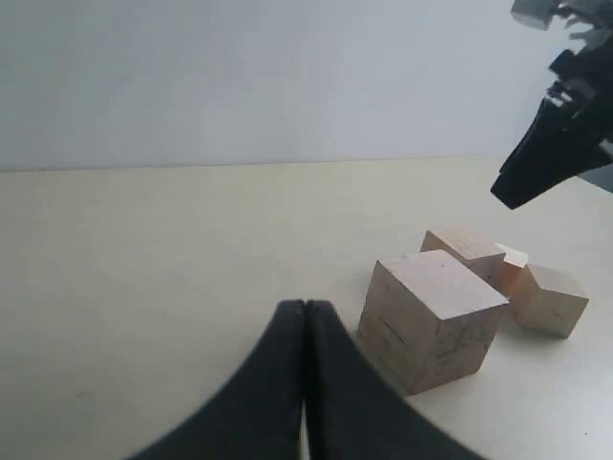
Relative to the camera, the largest cube @ (436, 316) sits at a depth of 34.7 cm.
The distance between the lens and the smallest cube @ (510, 264) is 51.9 cm.
In this image, the depth of the spot at pixel (50, 27) is roughly 56.9 cm.
The distance separating the smallest cube @ (510, 264) and the largest cube @ (436, 316) is roughly 21.6 cm.
From the viewpoint of this photo, the spot at pixel (375, 178) is 80.7 cm away.
The segment joining the spot at pixel (85, 126) and the spot at pixel (293, 308) has a length of 62.3 cm.
The distance from the spot at pixel (67, 430) to the spot at pixel (375, 178) is 60.1 cm.
